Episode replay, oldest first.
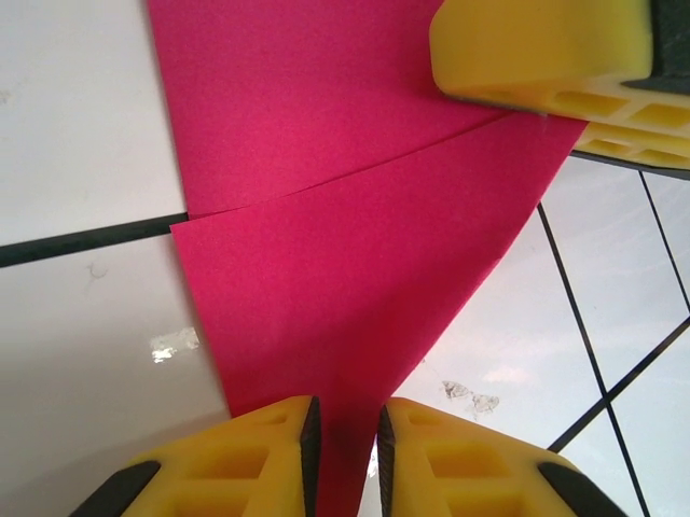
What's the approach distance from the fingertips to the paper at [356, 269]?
Around 2.7 cm
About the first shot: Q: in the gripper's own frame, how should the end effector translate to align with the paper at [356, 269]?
Right: 0.2 cm; up: 2.3 cm
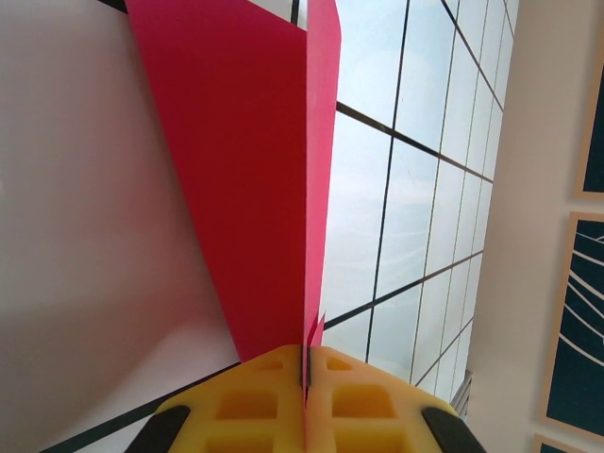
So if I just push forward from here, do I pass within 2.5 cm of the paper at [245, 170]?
No
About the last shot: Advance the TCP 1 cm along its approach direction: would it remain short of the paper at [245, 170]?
Yes
